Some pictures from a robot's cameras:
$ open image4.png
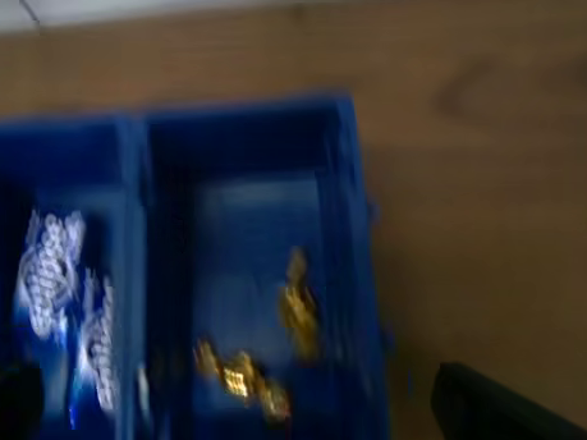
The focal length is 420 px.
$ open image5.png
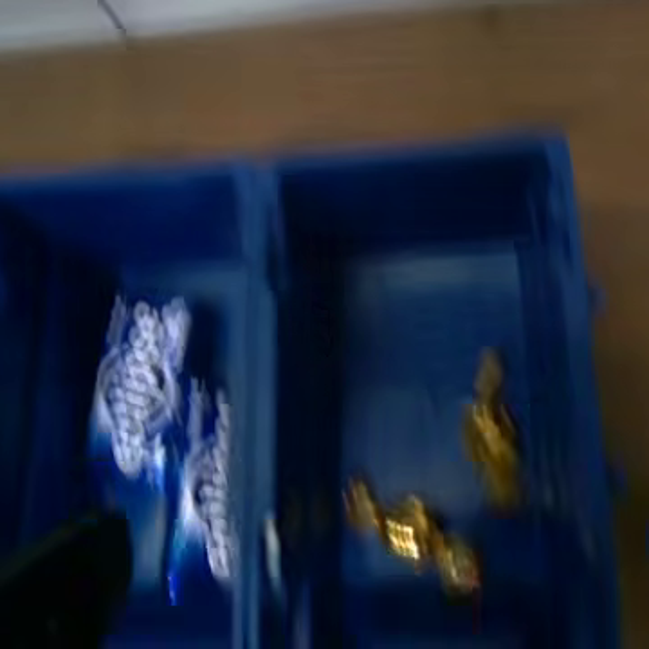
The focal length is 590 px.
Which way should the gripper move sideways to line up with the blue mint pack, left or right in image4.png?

Left.

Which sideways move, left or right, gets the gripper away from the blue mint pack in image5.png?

Right.

